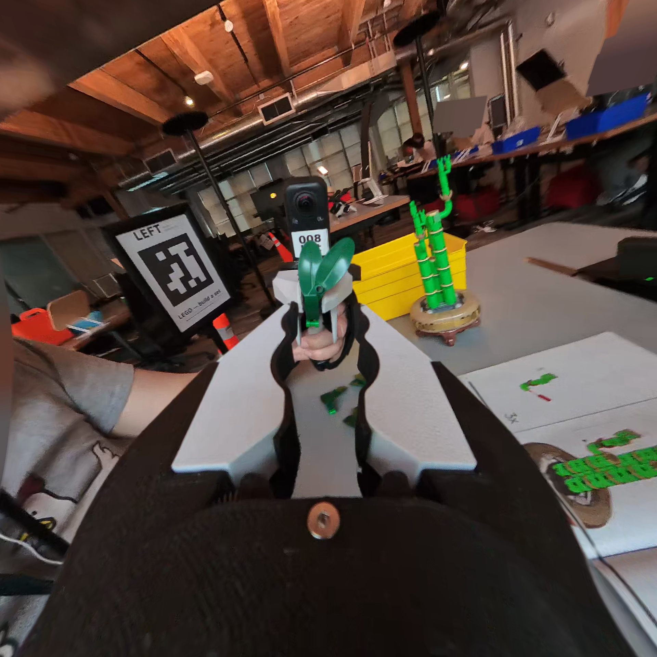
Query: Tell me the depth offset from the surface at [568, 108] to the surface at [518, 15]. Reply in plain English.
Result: The extra depth of the surface at [518, 15] over the surface at [568, 108] is 3.09 meters.
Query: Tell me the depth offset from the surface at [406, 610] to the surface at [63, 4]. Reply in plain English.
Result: The extra depth of the surface at [63, 4] over the surface at [406, 610] is 1.97 meters.
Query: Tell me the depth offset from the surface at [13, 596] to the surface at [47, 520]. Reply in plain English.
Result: The extra depth of the surface at [47, 520] over the surface at [13, 596] is 0.05 meters.
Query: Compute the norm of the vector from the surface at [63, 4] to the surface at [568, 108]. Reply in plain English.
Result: The actual distance between the surface at [63, 4] and the surface at [568, 108] is close to 3.64 meters.
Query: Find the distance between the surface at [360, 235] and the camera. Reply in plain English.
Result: From the lens, the surface at [360, 235] is about 3.65 meters away.
